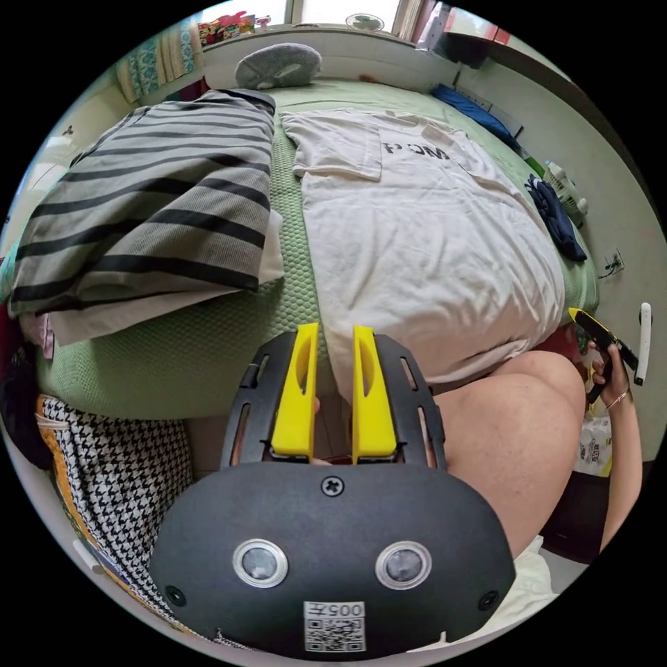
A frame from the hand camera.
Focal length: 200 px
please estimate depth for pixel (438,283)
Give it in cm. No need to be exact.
about 24 cm

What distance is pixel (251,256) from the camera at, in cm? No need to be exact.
about 16 cm

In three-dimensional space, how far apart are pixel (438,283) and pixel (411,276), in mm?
about 41 mm

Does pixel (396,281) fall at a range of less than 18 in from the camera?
yes

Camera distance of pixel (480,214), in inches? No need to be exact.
about 11 in

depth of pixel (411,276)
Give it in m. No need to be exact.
about 0.24 m

